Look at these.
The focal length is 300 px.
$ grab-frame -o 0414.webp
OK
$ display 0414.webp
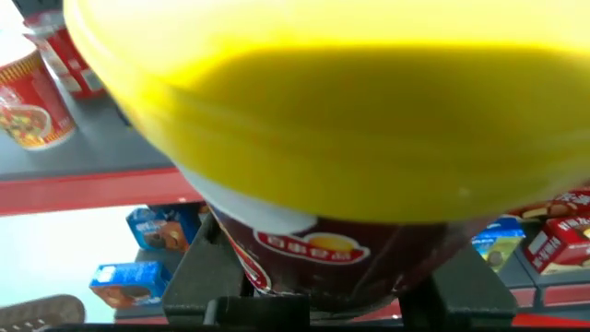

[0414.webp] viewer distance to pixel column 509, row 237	57.8 cm
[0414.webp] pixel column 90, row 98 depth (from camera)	43.8 cm
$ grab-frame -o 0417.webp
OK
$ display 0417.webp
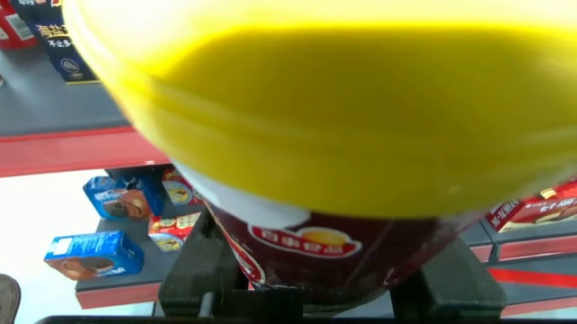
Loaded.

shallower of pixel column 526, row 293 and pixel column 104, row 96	pixel column 104, row 96
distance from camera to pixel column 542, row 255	66.9 cm
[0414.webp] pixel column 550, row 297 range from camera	61.7 cm
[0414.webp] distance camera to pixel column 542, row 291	60.9 cm
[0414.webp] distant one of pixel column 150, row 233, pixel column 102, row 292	pixel column 150, row 233
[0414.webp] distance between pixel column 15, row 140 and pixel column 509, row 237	79.0 cm
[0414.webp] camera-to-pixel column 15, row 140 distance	35.5 cm
